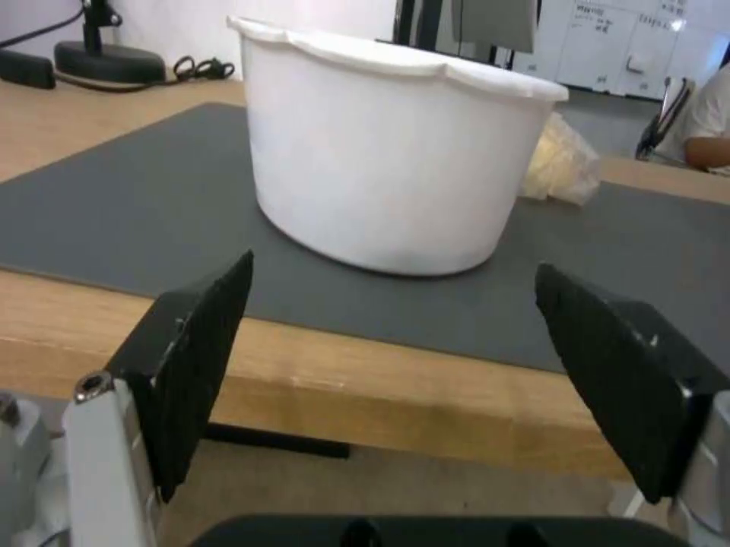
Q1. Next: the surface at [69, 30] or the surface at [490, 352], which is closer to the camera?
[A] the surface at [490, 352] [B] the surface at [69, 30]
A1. A

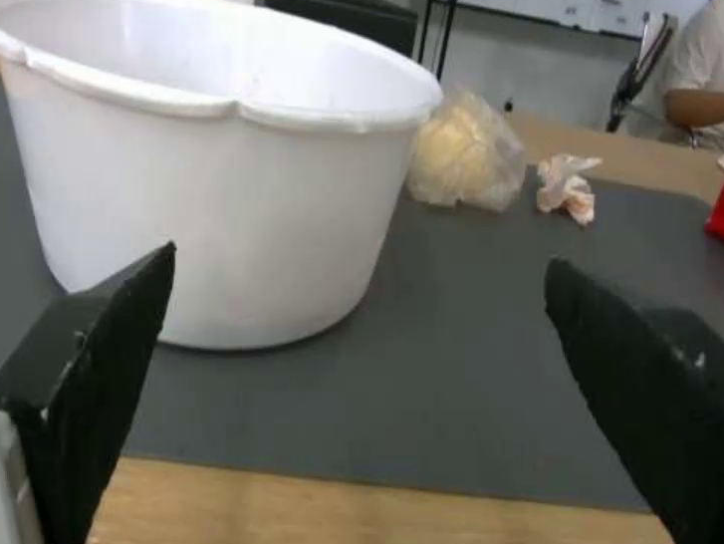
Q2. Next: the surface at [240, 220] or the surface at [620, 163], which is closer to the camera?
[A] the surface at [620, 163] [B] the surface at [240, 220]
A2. B

